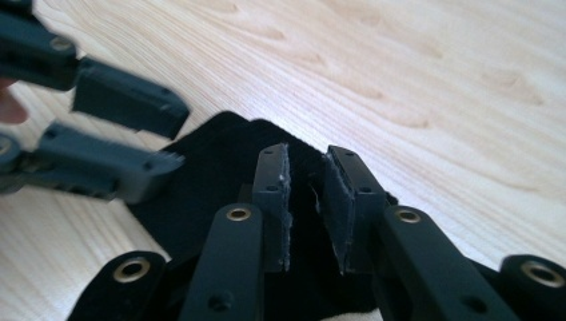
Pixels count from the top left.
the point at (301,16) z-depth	0.22 m
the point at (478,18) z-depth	0.22 m
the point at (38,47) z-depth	0.10 m
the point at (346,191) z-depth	0.08 m
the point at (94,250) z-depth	0.14 m
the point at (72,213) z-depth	0.15 m
